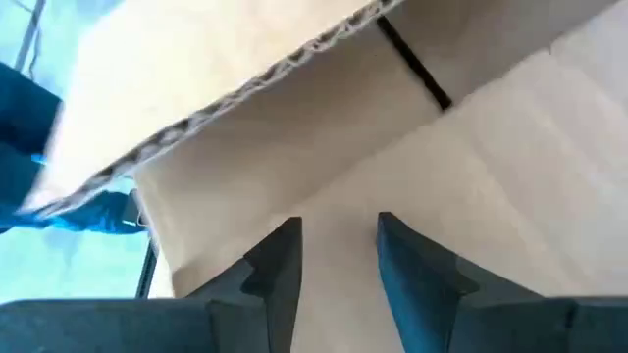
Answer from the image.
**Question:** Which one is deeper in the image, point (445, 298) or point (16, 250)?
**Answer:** Point (16, 250)

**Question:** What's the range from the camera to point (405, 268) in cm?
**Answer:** Roughly 8.1 cm

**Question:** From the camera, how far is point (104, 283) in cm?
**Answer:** Roughly 136.1 cm

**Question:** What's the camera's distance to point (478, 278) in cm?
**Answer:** Roughly 6.4 cm

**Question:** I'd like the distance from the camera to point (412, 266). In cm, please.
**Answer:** Roughly 7.7 cm

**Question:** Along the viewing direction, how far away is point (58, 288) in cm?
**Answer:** Roughly 141.4 cm

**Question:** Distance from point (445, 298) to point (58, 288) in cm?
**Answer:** Roughly 184.9 cm

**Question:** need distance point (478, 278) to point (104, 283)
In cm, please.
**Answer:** Roughly 165.7 cm

